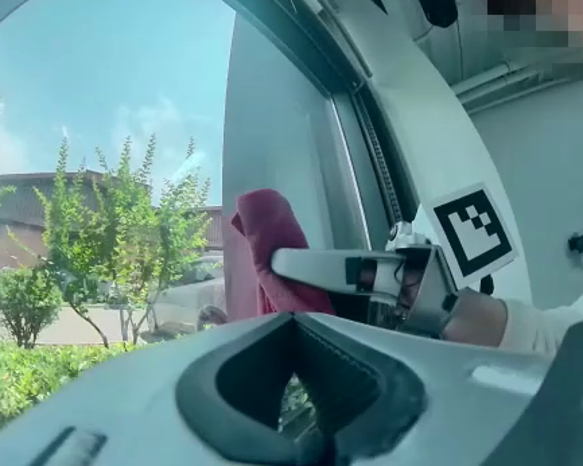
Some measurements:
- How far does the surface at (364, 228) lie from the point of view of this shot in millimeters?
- About 496mm.
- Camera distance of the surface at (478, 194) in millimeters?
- About 118mm.
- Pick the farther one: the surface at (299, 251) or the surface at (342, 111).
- The surface at (342, 111).
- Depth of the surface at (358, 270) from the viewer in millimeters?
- About 139mm.
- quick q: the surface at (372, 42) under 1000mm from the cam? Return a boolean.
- True
